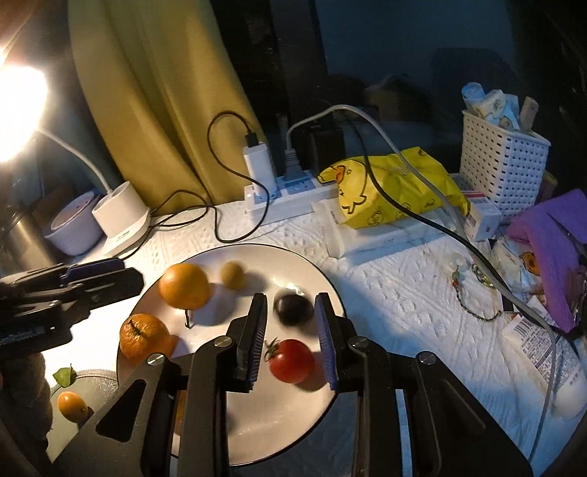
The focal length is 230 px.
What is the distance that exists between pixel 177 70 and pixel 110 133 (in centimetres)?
15.6

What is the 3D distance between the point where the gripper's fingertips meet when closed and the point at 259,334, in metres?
0.04

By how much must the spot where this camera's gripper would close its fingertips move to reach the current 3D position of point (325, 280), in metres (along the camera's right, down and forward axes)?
(0.023, -0.009, 0.025)

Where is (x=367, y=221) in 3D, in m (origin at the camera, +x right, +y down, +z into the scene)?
(0.067, -0.016, 0.191)

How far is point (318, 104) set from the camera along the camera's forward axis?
0.29 meters

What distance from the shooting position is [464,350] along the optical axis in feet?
0.36

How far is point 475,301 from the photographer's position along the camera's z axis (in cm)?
13.2

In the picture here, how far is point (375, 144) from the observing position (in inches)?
12.29

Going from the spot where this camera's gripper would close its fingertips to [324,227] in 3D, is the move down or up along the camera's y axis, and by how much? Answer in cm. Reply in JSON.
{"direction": "up", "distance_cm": 4.9}

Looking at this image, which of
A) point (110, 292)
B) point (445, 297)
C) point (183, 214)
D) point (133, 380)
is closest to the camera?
point (133, 380)

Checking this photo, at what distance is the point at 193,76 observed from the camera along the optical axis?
0.20 meters

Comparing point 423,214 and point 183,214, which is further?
point 183,214

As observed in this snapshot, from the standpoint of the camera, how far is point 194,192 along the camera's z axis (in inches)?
13.28

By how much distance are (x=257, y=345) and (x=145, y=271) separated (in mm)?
234

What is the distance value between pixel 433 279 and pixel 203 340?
0.643ft

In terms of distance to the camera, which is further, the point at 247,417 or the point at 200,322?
the point at 200,322

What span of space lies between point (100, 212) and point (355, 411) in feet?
1.37

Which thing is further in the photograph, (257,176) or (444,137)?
(444,137)

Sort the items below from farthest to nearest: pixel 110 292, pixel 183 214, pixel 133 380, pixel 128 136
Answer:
pixel 183 214 > pixel 128 136 > pixel 110 292 > pixel 133 380

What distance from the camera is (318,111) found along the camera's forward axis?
0.29 m

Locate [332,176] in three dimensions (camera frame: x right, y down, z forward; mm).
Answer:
(45, -68, 232)

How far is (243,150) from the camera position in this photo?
0.854ft

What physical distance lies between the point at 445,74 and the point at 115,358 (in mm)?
632

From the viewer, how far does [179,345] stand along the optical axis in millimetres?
154

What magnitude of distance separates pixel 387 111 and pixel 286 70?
0.18 metres

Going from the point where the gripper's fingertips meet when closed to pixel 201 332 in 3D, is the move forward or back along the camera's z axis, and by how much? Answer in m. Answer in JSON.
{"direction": "forward", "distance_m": 0.032}

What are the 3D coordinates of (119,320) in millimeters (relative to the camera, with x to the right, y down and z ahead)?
(-188, 89, 183)
